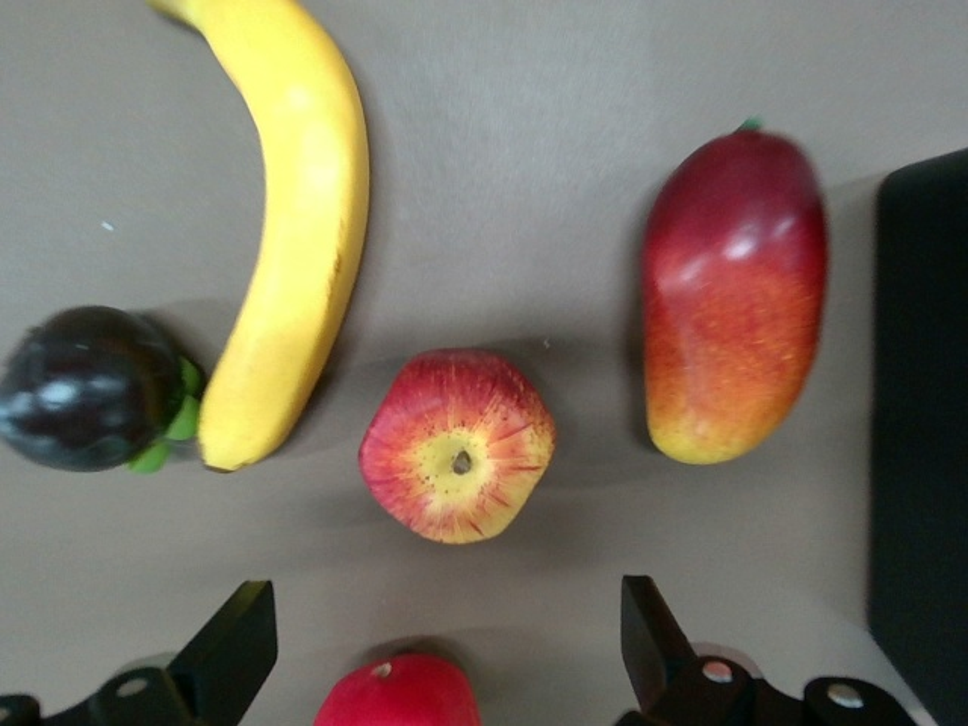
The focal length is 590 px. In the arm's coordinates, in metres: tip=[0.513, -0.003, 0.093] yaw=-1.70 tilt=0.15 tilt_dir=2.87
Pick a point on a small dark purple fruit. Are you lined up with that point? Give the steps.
Small dark purple fruit: pixel (91, 387)
Going straight down, the gripper lands at: (460, 527)
Error right in the picture ≈ -0.127 m
Error up in the picture ≈ 0.048 m
Picture right, in the arm's axes = (cos(yaw), sin(yaw)) = (cos(-1.70), sin(-1.70)) = (-0.129, -0.992)
Picture up, in the arm's axes = (-sin(yaw), cos(yaw)) = (0.992, -0.129)
Move = error right * picture right + error up * picture up = -0.127 * (-0.129, -0.992) + 0.048 * (0.992, -0.129) = (0.064, 0.120) m
Goal = tip + move = (0.513, -0.003) + (0.064, 0.120) = (0.577, 0.117) m
Length of the move = sqrt(0.064^2 + 0.120^2) = 0.136 m
Lined up (within 0.02 m)? 0.136 >= 0.02, so no
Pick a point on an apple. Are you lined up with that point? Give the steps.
Apple: pixel (456, 466)
Going straight down, the gripper lands at: (460, 527)
Error right in the picture ≈ -0.001 m
Error up in the picture ≈ 0.020 m
Picture right, in the arm's axes = (cos(yaw), sin(yaw)) = (cos(-1.70), sin(-1.70)) = (-0.129, -0.992)
Picture up, in the arm's axes = (-sin(yaw), cos(yaw)) = (0.992, -0.129)
Move = error right * picture right + error up * picture up = -0.001 * (-0.129, -0.992) + 0.020 * (0.992, -0.129) = (0.020, -0.002) m
Goal = tip + move = (0.513, -0.003) + (0.020, -0.002) = (0.533, -0.005) m
Length of the move = sqrt(0.020^2 + (-0.002)^2) = 0.02010 m
Lined up (within 0.02 m)? 0.02010 >= 0.02, so no
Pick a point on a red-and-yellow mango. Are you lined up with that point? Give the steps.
Red-and-yellow mango: pixel (734, 295)
Going straight down, the gripper lands at: (460, 527)
Error right in the picture ≈ 0.091 m
Error up in the picture ≈ 0.076 m
Picture right, in the arm's axes = (cos(yaw), sin(yaw)) = (cos(-1.70), sin(-1.70)) = (-0.129, -0.992)
Picture up, in the arm's axes = (-sin(yaw), cos(yaw)) = (0.992, -0.129)
Move = error right * picture right + error up * picture up = 0.091 * (-0.129, -0.992) + 0.076 * (0.992, -0.129) = (0.064, -0.100) m
Goal = tip + move = (0.513, -0.003) + (0.064, -0.100) = (0.577, -0.103) m
Length of the move = sqrt(0.064^2 + (-0.100)^2) = 0.119 m
Lined up (within 0.02 m)? 0.119 >= 0.02, so no
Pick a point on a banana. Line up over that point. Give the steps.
Banana: pixel (288, 226)
Going straight down, the gripper lands at: (460, 527)
Error right in the picture ≈ -0.059 m
Error up in the picture ≈ 0.101 m
Picture right, in the arm's axes = (cos(yaw), sin(yaw)) = (cos(-1.70), sin(-1.70)) = (-0.129, -0.992)
Picture up, in the arm's axes = (-sin(yaw), cos(yaw)) = (0.992, -0.129)
Move = error right * picture right + error up * picture up = -0.059 * (-0.129, -0.992) + 0.101 * (0.992, -0.129) = (0.108, 0.045) m
Goal = tip + move = (0.513, -0.003) + (0.108, 0.045) = (0.621, 0.042) m
Length of the move = sqrt(0.108^2 + 0.045^2) = 0.117 m
Lined up before the move (within 0.02 m)? 0.117 >= 0.02, so no
